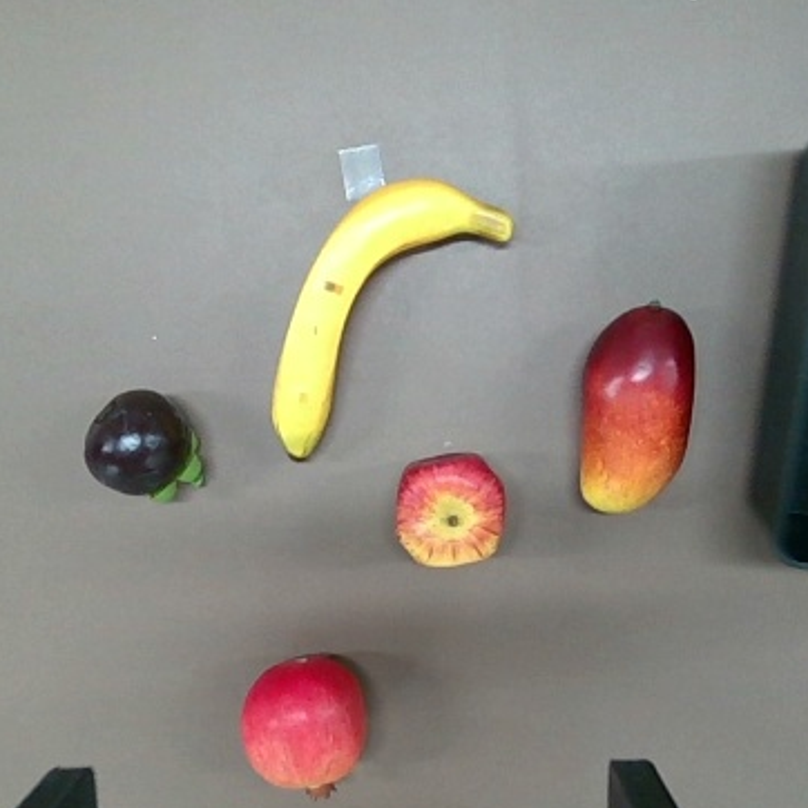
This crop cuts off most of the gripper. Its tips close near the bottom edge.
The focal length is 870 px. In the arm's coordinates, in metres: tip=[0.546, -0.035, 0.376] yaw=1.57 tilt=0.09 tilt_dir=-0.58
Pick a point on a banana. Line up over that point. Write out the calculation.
Banana: at (414, 213)
Spot straight below the gripper: (423, 471)
Gap right in the image ~ -0.004 m
Gap up in the image ~ 0.145 m
Image right, in the arm's axes = (cos(yaw), sin(yaw)) = (cos(1.57), sin(1.57)) = (0.001, 1.000)
Image up, in the arm's axes = (-sin(yaw), cos(yaw)) = (-1.000, 0.001)
Move = gap right * image right + gap up * image up = -0.004 * (0.001, 1.000) + 0.145 * (-1.000, 0.001) = (-0.145, -0.004) m
Target = tip + move = (0.546, -0.035) + (-0.145, -0.004) = (0.401, -0.039) m
Distance to move = sqrt((-0.145)**2 + (-0.004)**2) = 0.145 m
Lined up before the move (within 0.02 m)? 0.145 >= 0.02, so no
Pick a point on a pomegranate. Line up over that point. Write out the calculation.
Pomegranate: at (304, 713)
Spot straight below the gripper: (423, 471)
Gap right in the image ~ -0.072 m
Gap up in the image ~ -0.142 m
Image right, in the arm's axes = (cos(yaw), sin(yaw)) = (cos(1.57), sin(1.57)) = (0.001, 1.000)
Image up, in the arm's axes = (-sin(yaw), cos(yaw)) = (-1.000, 0.001)
Move = gap right * image right + gap up * image up = -0.072 * (0.001, 1.000) + (-0.142) * (-1.000, 0.001) = (0.142, -0.072) m
Target = tip + move = (0.546, -0.035) + (0.142, -0.072) = (0.688, -0.107) m
Distance to move = sqrt(0.142**2 + (-0.072)**2) = 0.159 m
Lined up before the move (within 0.02 m)? 0.159 >= 0.02, so no
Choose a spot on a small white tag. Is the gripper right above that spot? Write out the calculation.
Small white tag: at (364, 177)
Spot straight below the gripper: (423, 471)
Gap right in the image ~ -0.034 m
Gap up in the image ~ 0.170 m
Image right, in the arm's axes = (cos(yaw), sin(yaw)) = (cos(1.57), sin(1.57)) = (0.001, 1.000)
Image up, in the arm's axes = (-sin(yaw), cos(yaw)) = (-1.000, 0.001)
Move = gap right * image right + gap up * image up = -0.034 * (0.001, 1.000) + 0.170 * (-1.000, 0.001) = (-0.170, -0.034) m
Target = tip + move = (0.546, -0.035) + (-0.170, -0.034) = (0.376, -0.069) m
Distance to move = sqrt((-0.170)**2 + (-0.034)**2) = 0.173 m
Lined up (within 0.02 m)? 0.173 >= 0.02, so no
